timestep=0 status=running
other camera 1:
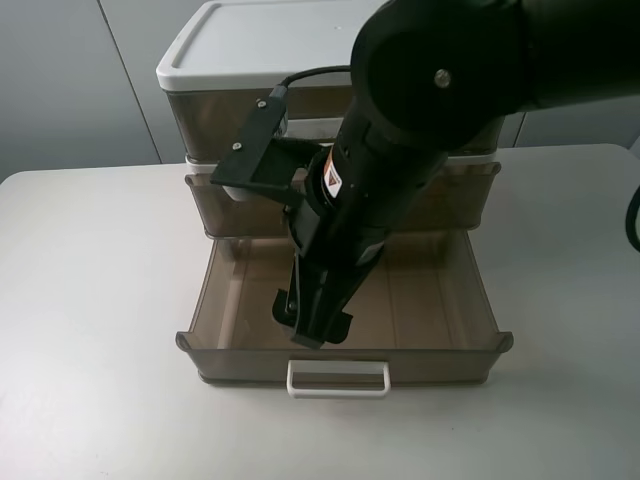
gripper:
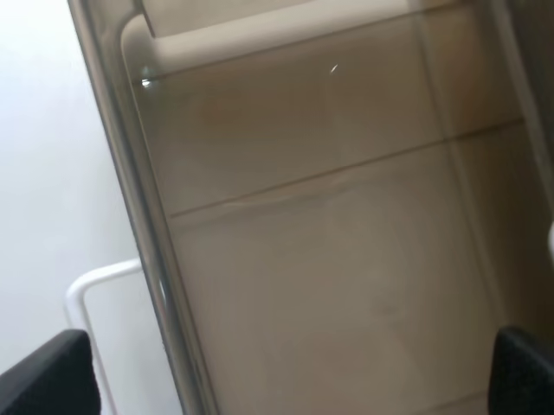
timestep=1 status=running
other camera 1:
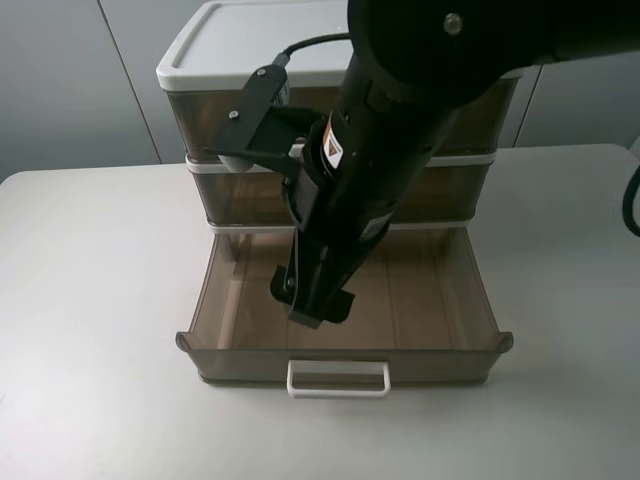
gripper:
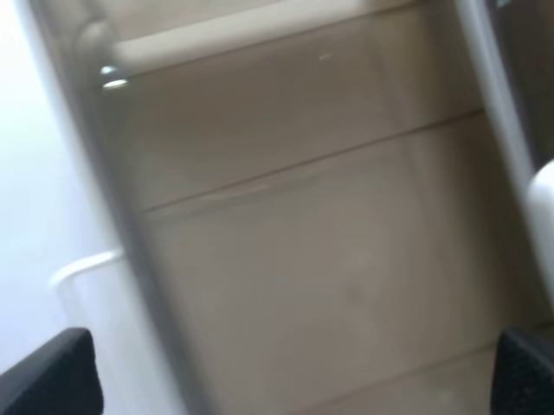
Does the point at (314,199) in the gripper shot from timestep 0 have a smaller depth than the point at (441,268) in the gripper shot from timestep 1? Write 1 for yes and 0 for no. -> 1
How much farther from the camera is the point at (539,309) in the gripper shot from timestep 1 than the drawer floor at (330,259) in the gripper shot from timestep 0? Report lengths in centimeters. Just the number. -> 5.0
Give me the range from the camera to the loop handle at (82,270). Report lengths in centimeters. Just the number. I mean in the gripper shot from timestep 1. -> 27.1
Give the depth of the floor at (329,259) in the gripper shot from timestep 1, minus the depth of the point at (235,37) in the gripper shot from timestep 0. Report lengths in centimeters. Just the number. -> 4.1
